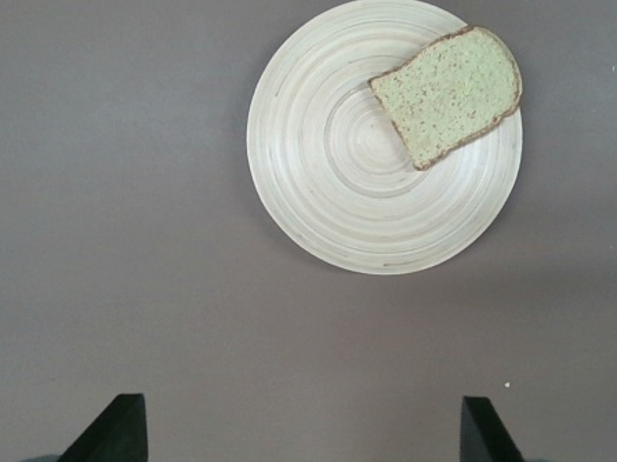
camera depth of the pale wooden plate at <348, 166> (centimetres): 62
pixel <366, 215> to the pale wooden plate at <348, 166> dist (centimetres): 6
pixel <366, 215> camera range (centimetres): 62
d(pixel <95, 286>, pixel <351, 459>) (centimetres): 39
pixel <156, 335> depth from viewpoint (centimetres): 68
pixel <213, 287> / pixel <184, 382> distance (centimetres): 13
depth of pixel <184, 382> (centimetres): 69
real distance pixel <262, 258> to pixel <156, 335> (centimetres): 17
